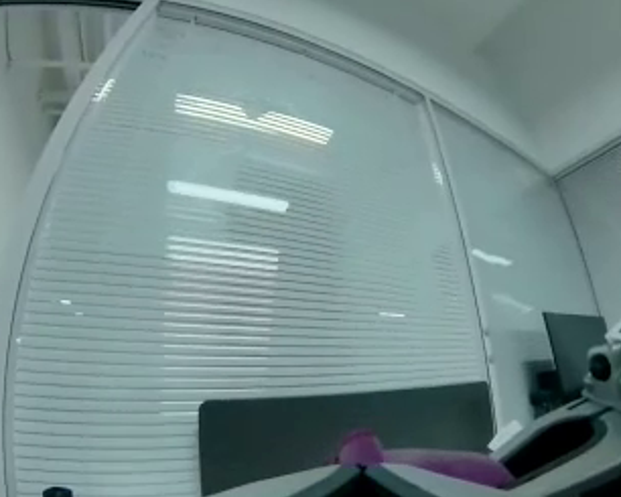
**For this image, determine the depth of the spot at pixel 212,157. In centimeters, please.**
About 81.9 centimeters from the camera.

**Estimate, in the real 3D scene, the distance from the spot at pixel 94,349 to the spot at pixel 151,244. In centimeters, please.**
approx 24.7 centimeters

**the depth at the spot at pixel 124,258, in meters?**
The spot at pixel 124,258 sits about 0.618 meters away.

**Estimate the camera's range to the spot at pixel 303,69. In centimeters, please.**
Somewhere near 117.6 centimeters.

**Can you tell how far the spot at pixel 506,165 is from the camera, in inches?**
Close to 62.1 inches.

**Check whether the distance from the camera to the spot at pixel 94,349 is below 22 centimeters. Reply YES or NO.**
NO.

